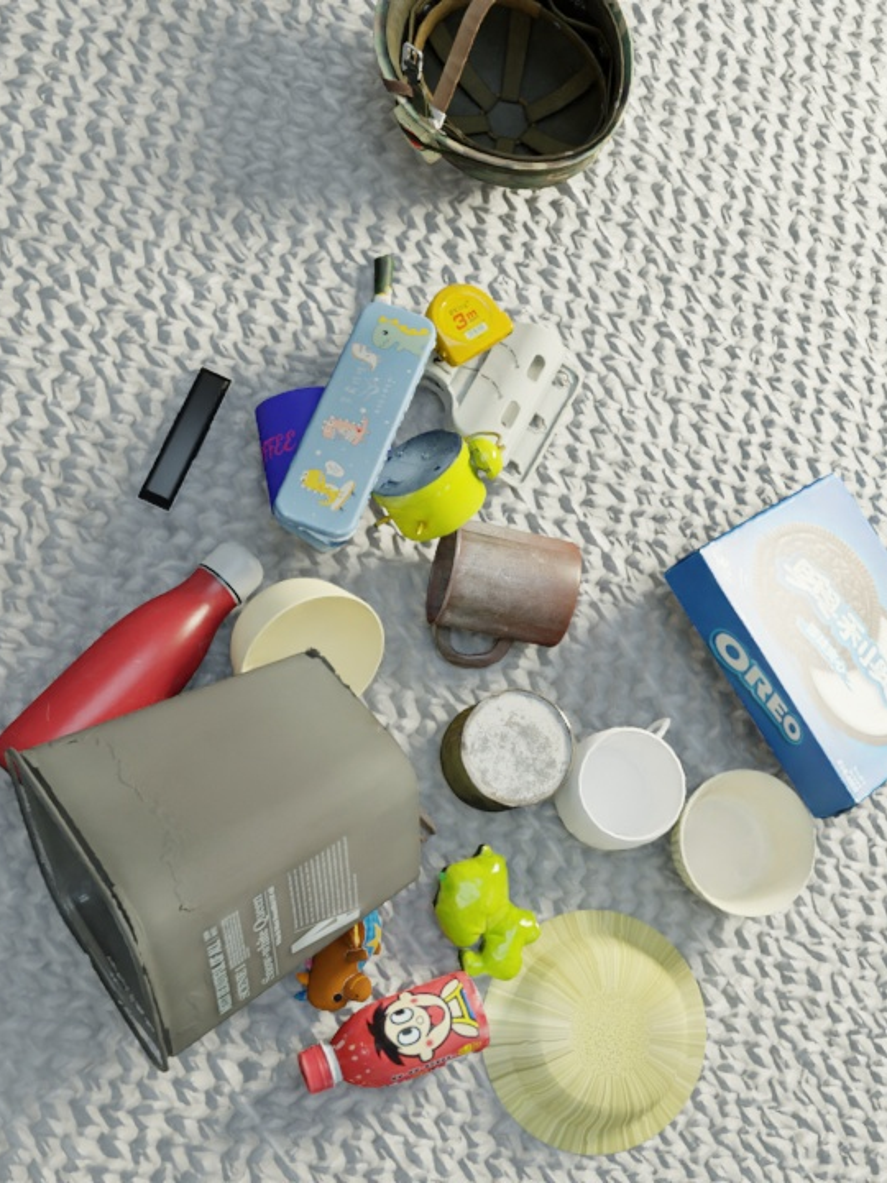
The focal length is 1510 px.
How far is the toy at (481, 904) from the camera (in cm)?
116.3
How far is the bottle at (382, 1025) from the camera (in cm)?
111.2
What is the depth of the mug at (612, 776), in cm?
119.7
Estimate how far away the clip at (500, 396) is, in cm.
124.4
